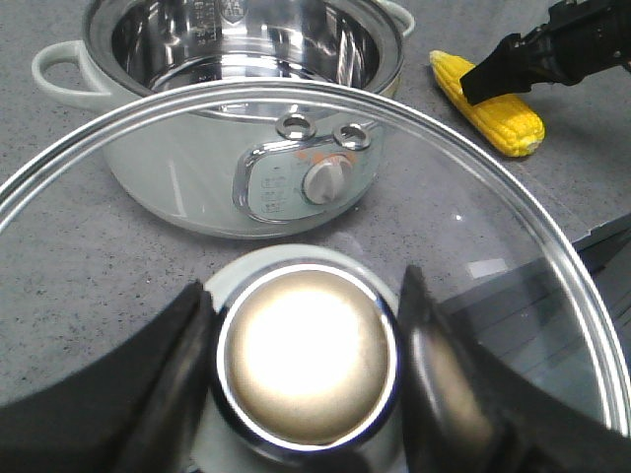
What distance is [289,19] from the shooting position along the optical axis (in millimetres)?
469

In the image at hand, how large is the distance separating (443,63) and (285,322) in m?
0.538

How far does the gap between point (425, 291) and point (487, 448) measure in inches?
1.62

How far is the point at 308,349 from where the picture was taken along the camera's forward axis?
10.3cm

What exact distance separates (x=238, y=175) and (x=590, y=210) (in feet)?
1.169

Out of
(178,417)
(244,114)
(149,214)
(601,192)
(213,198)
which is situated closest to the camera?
(178,417)

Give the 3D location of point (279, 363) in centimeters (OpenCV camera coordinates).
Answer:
(-0.8, 3.1, 10.1)

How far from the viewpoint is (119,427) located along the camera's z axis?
0.214ft

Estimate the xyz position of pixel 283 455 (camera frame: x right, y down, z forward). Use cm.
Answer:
(-0.6, 4.6, 9.4)

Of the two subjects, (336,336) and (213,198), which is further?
(213,198)

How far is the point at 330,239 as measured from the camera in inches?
16.41

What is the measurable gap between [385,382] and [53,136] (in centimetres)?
46.1

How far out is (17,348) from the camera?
0.322 metres

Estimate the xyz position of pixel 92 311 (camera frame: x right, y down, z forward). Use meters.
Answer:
(-0.159, 0.069, 0.345)

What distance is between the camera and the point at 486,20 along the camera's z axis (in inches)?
29.26

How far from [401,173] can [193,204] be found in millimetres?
223

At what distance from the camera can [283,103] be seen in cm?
22.8

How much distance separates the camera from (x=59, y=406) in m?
0.068

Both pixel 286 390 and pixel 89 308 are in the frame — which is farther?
pixel 89 308

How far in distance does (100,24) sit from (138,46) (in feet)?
0.178

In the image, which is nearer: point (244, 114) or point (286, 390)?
point (286, 390)

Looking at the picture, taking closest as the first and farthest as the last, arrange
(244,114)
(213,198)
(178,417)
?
(178,417)
(244,114)
(213,198)

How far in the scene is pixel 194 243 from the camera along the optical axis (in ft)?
1.298
